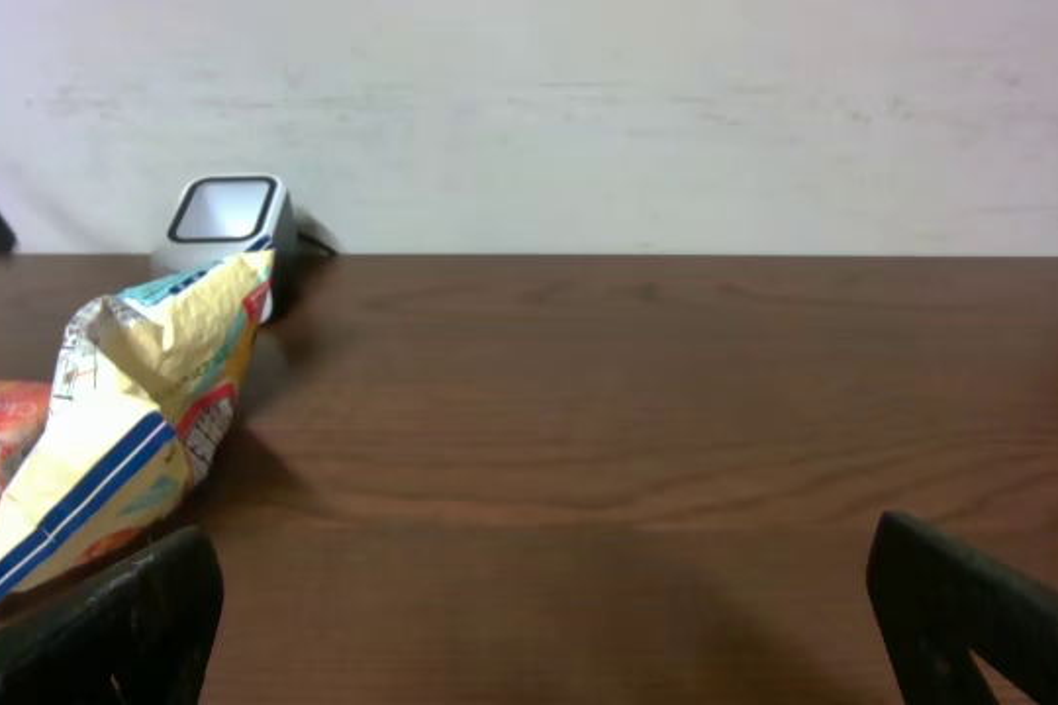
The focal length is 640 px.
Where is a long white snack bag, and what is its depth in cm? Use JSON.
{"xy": [157, 339], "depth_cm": 31.3}
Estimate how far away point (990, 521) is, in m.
0.314
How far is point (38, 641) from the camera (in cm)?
6.5
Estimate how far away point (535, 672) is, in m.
0.250
